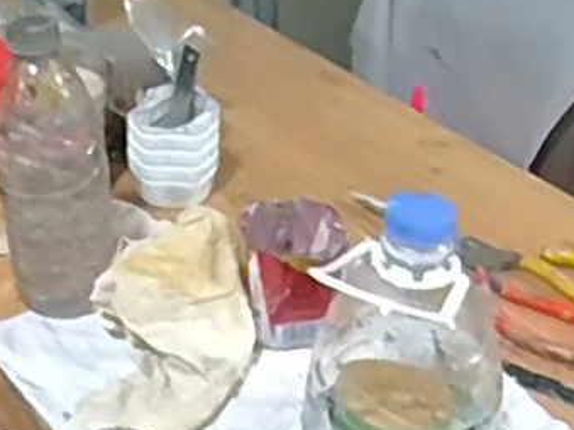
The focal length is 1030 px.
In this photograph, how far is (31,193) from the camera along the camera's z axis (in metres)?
0.629

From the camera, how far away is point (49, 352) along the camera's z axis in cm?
64.7

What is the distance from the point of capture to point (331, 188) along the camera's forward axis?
0.840m

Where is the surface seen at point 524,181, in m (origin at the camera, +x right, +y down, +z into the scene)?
(0.194, -0.027, 0.863)

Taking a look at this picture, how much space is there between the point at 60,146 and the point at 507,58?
986mm

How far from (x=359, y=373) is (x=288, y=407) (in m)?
0.065

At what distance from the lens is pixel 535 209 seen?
83.6 cm

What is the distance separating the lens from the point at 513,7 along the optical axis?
1.415 metres

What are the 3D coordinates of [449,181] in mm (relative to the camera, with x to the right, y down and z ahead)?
(134, -27, 864)

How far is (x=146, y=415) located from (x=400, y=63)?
1.100 m

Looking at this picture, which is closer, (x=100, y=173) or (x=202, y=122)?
(x=100, y=173)

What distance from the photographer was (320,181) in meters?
0.849

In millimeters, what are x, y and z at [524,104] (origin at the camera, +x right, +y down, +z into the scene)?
(338, -159, 1504)

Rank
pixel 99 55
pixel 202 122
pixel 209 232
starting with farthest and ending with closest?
pixel 99 55
pixel 202 122
pixel 209 232

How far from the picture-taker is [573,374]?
0.651 metres

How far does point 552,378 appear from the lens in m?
0.648

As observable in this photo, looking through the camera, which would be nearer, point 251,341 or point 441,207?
point 441,207

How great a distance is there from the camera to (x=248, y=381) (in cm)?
63.2

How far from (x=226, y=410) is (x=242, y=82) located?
1.521ft

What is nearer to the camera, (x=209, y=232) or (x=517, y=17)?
(x=209, y=232)

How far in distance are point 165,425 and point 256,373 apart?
84mm

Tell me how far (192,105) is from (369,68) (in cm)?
85.9

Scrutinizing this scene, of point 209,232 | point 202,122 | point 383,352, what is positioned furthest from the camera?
point 202,122
